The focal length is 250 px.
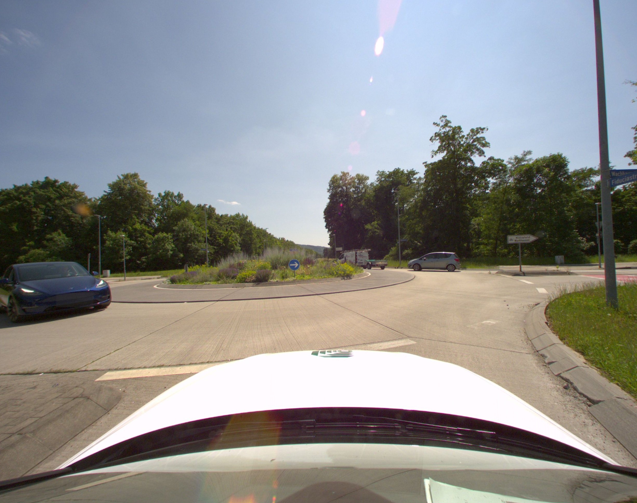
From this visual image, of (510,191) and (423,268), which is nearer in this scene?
(423,268)

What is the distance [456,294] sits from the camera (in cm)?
843

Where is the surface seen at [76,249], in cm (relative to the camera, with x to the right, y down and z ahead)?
(-4167, -24, 4509)

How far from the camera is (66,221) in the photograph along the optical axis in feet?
148

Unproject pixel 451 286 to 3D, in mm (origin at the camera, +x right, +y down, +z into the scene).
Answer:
(5811, 1495, 10696)

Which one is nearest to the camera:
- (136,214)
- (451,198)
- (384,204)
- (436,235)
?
(451,198)

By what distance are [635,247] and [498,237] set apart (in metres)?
13.8

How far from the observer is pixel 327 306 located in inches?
287

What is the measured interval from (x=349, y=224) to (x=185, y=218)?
116 feet

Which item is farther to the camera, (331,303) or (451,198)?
(451,198)

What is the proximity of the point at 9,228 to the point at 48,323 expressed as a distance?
175 ft

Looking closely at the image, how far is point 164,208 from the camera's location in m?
51.7

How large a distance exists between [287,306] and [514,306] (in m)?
6.10

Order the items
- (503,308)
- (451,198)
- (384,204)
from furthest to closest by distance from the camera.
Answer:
1. (384,204)
2. (451,198)
3. (503,308)

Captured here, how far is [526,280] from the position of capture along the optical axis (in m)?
12.1

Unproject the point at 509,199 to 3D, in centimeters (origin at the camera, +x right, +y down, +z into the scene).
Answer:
(2358, -625, 2995)

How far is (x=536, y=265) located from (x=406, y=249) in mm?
17498

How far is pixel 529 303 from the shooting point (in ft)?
22.1

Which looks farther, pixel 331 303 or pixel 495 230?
pixel 495 230

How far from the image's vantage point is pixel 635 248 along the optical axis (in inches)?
1086

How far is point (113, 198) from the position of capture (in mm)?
48712

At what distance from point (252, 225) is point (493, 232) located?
200 feet

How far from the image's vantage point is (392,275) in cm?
1537
